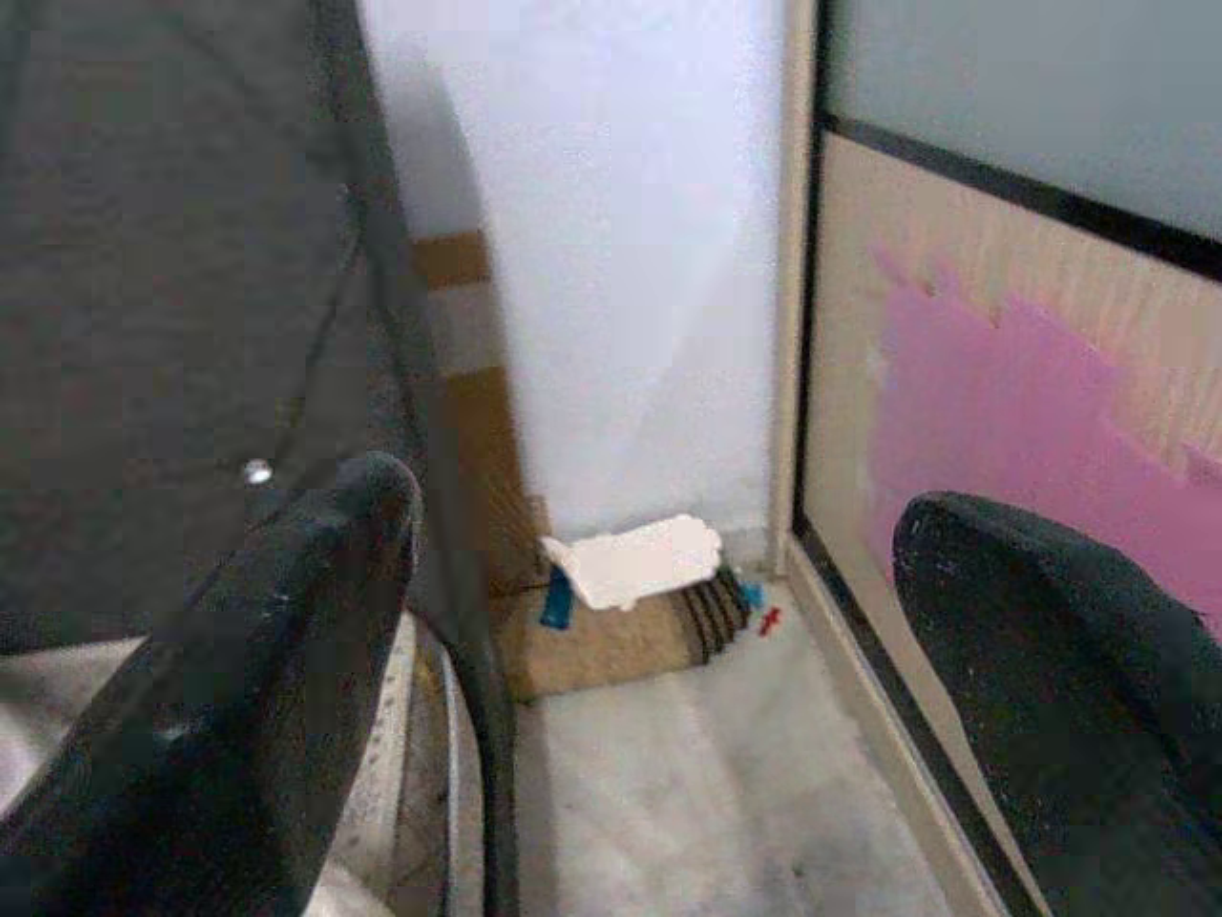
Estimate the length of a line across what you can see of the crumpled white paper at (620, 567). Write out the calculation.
Real size ≈ 22.5 cm
Opposite edges: (567, 577), (720, 551)
Size in pixels = √((720 - 567)² + (577 - 551)²) = 155 px
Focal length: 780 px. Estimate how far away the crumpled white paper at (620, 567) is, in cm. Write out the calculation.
Depth = focal length × real size / size in pixels = 780 × 22.5 / 155 = 113.2 cm
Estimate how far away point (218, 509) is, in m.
0.674
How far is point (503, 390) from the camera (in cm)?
104.5
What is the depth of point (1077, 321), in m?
0.531
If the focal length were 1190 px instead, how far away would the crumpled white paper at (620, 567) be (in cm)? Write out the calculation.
Depth = focal length × real size / size in pixels = 1190 × 22.5 / 155 = 172.7 cm
